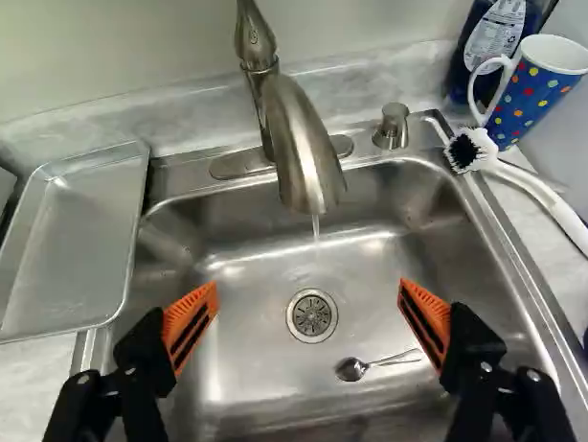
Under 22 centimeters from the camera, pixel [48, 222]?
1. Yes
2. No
2
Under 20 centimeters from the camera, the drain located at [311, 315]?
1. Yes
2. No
2
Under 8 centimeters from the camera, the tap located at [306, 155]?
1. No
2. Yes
1
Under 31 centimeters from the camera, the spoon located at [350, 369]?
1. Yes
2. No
2
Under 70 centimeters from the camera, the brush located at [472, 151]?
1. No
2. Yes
2
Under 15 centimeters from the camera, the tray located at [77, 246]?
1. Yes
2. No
2
